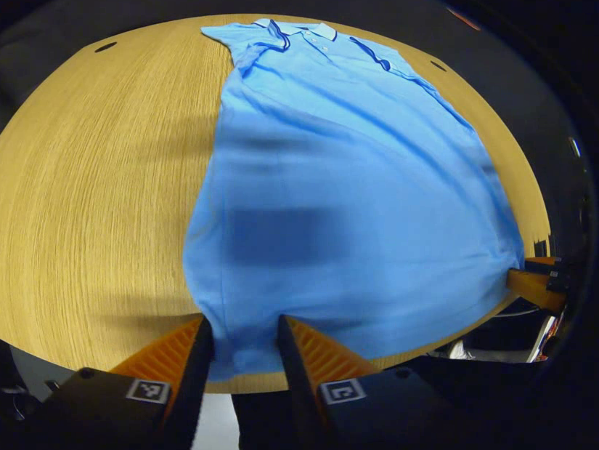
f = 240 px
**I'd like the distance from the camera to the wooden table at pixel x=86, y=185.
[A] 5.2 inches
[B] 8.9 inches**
A

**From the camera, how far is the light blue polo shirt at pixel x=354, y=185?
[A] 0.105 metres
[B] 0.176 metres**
B

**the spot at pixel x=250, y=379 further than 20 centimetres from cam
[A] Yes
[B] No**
B

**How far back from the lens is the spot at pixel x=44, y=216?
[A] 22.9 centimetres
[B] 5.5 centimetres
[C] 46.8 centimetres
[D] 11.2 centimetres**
D

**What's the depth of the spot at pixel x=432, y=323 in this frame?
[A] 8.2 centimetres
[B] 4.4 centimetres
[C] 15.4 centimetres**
C

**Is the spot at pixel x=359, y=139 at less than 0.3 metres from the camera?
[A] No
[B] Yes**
B

